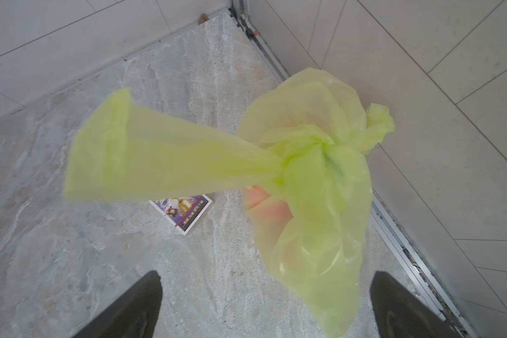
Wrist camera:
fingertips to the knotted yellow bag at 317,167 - 0.070 m
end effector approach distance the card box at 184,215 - 0.190 m
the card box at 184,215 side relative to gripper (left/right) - Left
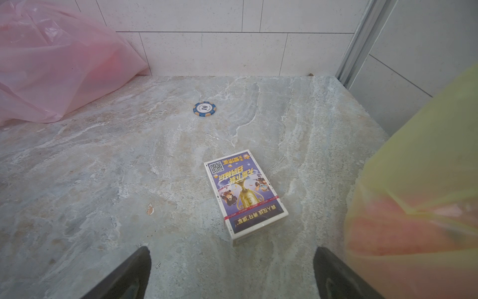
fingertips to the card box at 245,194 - 0.082 m
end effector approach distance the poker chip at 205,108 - 0.248 m
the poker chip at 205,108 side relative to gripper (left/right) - Left
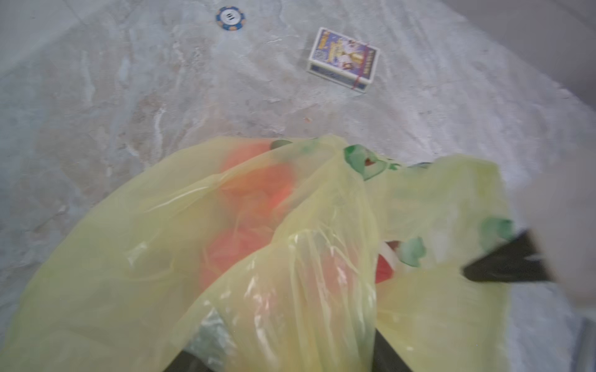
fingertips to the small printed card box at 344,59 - 0.303 m
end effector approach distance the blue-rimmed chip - 0.298 m
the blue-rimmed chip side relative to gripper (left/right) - Left
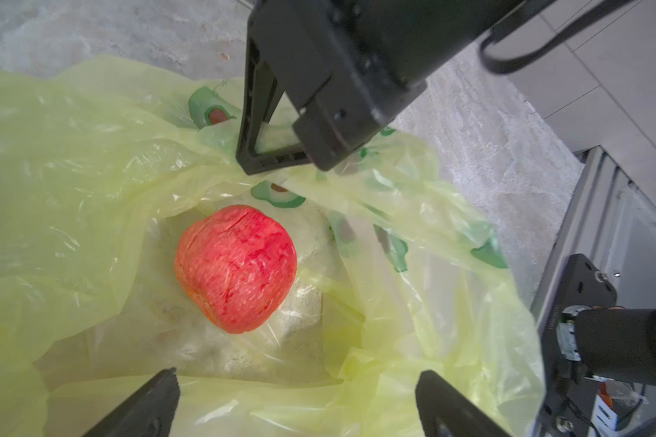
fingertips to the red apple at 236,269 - 0.060 m
